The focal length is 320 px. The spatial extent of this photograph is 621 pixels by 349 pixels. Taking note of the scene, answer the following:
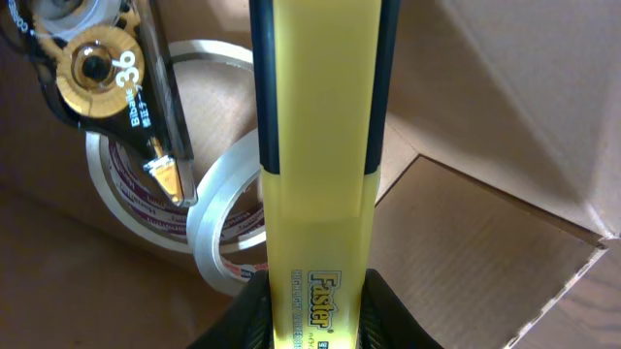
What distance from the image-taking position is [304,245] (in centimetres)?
7.3

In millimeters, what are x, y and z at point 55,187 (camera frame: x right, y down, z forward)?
(-113, 5, 137)

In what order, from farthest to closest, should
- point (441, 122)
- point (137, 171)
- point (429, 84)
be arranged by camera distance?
point (137, 171)
point (441, 122)
point (429, 84)

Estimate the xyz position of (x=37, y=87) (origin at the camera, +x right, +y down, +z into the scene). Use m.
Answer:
(-0.109, -0.035, 0.123)

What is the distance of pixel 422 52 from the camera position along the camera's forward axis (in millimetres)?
80

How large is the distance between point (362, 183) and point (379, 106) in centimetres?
1.7

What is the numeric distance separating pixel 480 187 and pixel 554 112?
70 mm

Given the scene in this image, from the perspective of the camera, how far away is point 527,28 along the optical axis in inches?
2.49

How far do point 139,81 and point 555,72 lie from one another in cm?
10.7

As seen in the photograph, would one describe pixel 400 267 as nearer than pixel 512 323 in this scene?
No

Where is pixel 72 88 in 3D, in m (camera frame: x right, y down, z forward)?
(-0.074, -0.027, 0.096)

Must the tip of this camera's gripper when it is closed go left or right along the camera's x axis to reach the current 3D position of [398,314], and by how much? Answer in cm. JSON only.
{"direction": "right", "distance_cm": 1.9}

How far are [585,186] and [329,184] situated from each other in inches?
2.84

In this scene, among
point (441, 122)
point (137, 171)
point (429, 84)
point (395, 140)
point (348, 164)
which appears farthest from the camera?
point (395, 140)

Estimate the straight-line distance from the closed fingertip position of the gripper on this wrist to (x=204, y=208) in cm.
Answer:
4.6

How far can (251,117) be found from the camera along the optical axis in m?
0.151

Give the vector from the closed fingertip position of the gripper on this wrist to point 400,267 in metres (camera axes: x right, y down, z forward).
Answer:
(0.042, 0.009, 0.051)

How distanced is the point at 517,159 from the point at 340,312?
0.069m

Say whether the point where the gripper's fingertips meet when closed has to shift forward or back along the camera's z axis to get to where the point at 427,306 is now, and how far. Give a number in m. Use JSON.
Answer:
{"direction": "forward", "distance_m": 0.029}

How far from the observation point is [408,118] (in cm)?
14.1

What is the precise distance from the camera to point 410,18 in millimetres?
70

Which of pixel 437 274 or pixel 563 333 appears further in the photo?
pixel 563 333

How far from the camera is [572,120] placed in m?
0.074

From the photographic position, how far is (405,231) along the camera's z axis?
157 mm

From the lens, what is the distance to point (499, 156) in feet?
0.337

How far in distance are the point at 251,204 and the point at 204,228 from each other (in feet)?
0.160

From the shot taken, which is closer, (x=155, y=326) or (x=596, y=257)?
(x=596, y=257)
